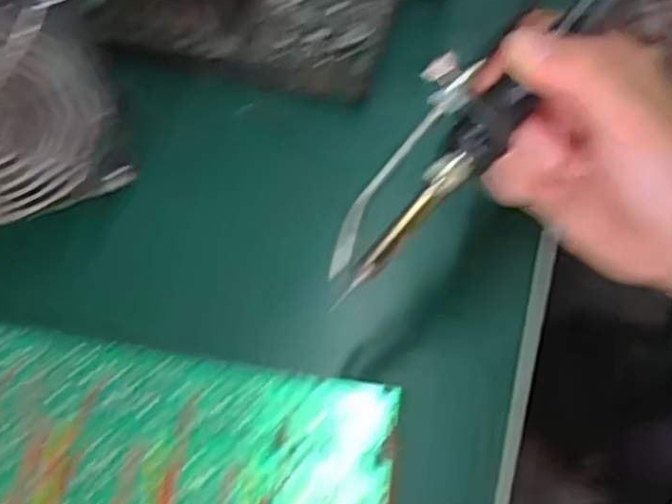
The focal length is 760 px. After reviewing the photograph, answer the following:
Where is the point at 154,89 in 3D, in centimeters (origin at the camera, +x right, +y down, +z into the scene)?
(-9.5, -8.5, 38.4)

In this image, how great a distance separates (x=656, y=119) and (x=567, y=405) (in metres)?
0.773

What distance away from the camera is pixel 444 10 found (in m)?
0.402

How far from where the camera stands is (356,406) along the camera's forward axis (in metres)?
0.274

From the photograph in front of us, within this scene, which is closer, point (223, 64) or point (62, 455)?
point (62, 455)

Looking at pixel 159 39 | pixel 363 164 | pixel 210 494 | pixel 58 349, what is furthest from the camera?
pixel 363 164

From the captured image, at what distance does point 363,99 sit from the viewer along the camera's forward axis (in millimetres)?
379

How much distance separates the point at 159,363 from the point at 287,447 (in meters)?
0.058

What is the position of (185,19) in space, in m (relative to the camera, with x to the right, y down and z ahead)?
(-0.073, -0.113, 0.356)

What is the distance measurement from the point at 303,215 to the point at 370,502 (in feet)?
0.649

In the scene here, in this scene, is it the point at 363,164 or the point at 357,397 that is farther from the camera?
the point at 363,164

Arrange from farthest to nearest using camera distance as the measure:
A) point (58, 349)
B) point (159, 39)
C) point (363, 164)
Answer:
point (363, 164)
point (159, 39)
point (58, 349)

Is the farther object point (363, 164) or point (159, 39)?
point (363, 164)

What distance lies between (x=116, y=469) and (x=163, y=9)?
214mm

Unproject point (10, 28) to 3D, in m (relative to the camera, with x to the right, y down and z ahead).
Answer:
(-0.116, -0.079, 0.253)

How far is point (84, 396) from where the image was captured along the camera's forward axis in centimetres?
27.6

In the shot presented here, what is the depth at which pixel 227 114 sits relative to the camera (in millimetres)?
388

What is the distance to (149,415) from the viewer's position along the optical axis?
27.3 centimetres

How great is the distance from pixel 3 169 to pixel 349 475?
0.188 meters

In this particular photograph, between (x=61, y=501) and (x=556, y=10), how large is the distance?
254 millimetres

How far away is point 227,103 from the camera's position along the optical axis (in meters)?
0.384

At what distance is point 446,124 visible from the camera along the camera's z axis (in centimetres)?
27.4

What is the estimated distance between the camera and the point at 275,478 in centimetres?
26.3
